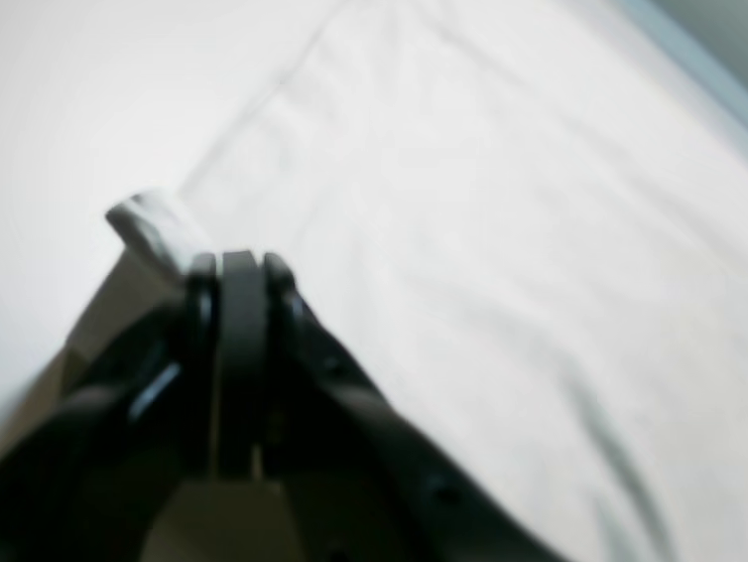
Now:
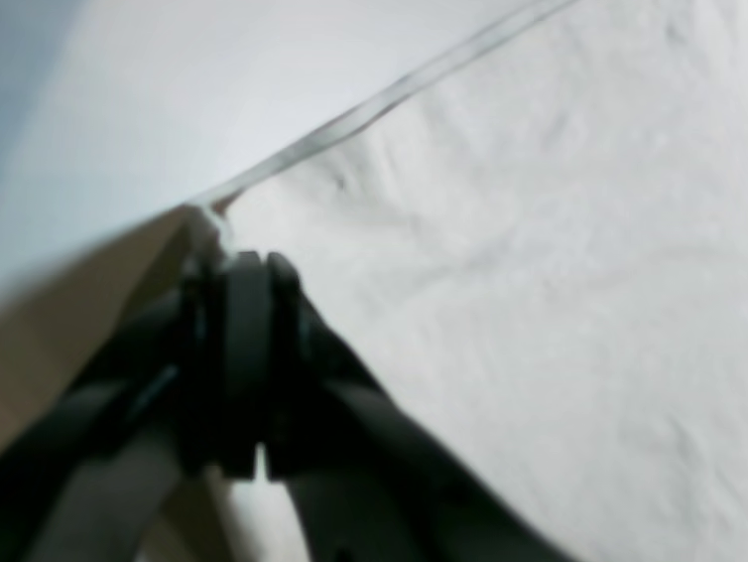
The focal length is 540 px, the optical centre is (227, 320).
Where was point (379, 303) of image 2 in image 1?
[27, 363]
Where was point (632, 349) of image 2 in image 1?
hidden
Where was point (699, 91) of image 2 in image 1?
[307, 128]
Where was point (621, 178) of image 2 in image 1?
[244, 210]
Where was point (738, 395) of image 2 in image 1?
[417, 334]
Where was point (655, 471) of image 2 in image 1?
hidden
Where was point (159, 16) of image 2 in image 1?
out of view
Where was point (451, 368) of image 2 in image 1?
hidden
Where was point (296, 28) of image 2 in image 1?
out of view
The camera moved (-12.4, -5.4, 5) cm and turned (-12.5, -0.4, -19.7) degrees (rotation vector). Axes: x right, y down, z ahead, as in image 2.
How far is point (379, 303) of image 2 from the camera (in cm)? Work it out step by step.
Same point in image 1: (27, 363)
Lens distortion: small
Corrected for the turn = (27, 363) rotated by (12.5, 0.4, 19.7) degrees = (45, 176)
Disparity in x = 45 - 379 = -334 px
Pixels from centre = 45 - 227 = -182 px
Depth = (focal length * move right - pixels from centre * move ahead) / disparity = (540 * (-12.4) - (-182) * 5) / (-334) = (-6696 - (-910)) / (-334) = -5786 / (-334) = 17.3 cm
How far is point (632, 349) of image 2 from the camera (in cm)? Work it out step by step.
Same point in image 1: hidden, so can't triangulate
Depth ~ 21.7 cm
